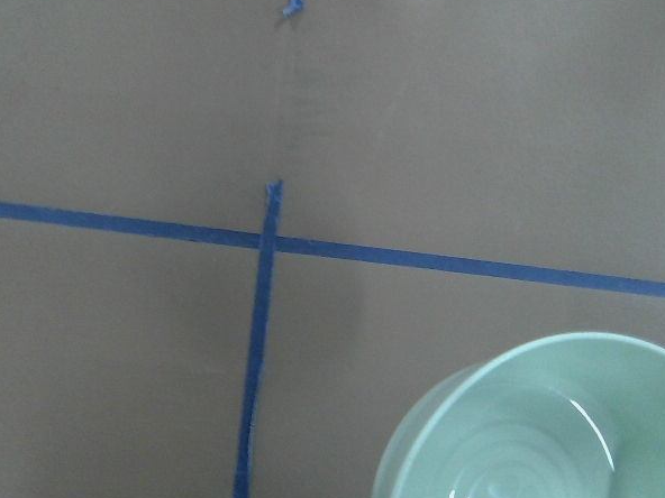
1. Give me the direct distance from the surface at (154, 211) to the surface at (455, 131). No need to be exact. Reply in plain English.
From the surface at (154, 211) to the surface at (455, 131) it is 203mm.
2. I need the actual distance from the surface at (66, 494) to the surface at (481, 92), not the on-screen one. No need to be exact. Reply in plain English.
The surface at (66, 494) and the surface at (481, 92) sit about 358mm from each other.
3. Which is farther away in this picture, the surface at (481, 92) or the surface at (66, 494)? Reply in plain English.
Between the surface at (481, 92) and the surface at (66, 494), the one lying at greater depth is the surface at (481, 92).
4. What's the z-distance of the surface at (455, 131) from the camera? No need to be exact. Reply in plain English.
The photo places the surface at (455, 131) at a depth of 352mm.
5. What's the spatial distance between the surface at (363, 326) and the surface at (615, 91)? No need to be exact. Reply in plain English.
Going straight from the surface at (363, 326) to the surface at (615, 91) covers 244mm.
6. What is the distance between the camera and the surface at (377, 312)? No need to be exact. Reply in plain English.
The range from the camera to the surface at (377, 312) is 327mm.
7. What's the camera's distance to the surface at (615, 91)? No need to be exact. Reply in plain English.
The surface at (615, 91) is at a depth of 367mm.
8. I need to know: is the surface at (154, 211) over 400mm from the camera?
No
